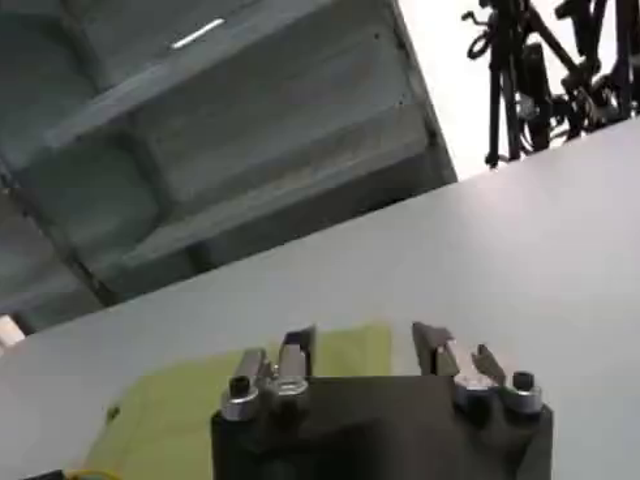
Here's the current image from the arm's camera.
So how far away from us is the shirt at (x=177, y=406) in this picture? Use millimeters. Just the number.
368
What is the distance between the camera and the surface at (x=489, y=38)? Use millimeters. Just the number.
1024
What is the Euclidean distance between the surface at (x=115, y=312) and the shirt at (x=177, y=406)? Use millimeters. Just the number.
364
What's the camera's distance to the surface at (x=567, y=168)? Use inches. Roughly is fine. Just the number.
17
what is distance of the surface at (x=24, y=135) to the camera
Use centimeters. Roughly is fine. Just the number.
113
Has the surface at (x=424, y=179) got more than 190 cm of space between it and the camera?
no
